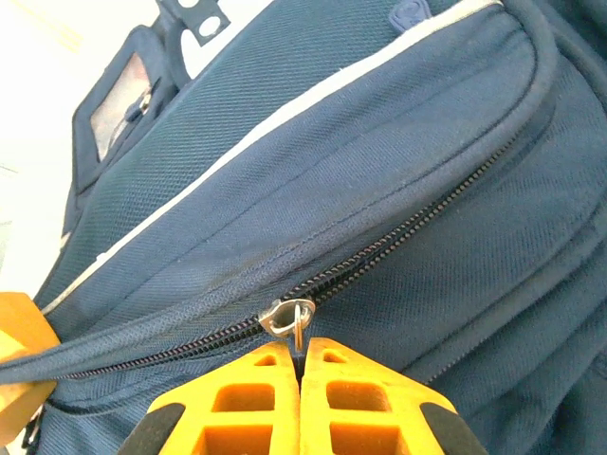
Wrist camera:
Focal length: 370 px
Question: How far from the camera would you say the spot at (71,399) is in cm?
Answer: approx. 13.9 cm

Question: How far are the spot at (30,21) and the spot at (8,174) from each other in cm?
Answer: approx. 21.9 cm

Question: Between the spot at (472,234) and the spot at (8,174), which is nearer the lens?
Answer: the spot at (472,234)

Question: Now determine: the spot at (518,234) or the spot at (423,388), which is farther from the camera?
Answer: the spot at (518,234)

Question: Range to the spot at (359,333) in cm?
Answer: approx. 13.5 cm

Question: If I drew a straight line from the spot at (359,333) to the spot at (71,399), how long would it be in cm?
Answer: approx. 11.2 cm

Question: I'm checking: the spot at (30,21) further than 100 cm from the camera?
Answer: no

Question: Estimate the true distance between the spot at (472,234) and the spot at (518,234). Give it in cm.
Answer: approx. 1.7 cm

